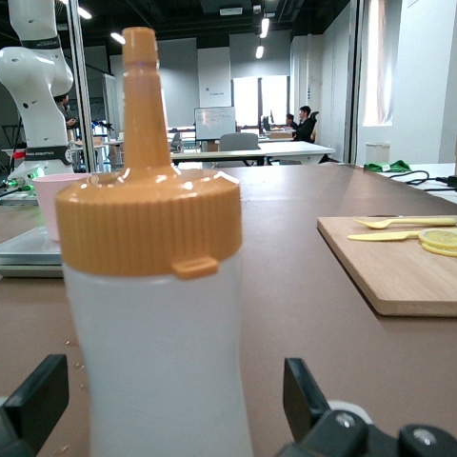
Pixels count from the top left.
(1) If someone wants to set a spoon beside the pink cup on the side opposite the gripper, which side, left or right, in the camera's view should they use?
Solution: left
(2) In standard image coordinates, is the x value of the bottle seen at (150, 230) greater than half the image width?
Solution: no
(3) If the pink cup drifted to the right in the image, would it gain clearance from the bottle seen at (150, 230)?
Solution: no
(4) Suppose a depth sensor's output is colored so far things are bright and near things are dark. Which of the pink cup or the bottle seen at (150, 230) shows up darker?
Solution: the bottle
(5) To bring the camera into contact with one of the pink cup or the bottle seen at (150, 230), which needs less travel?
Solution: the bottle
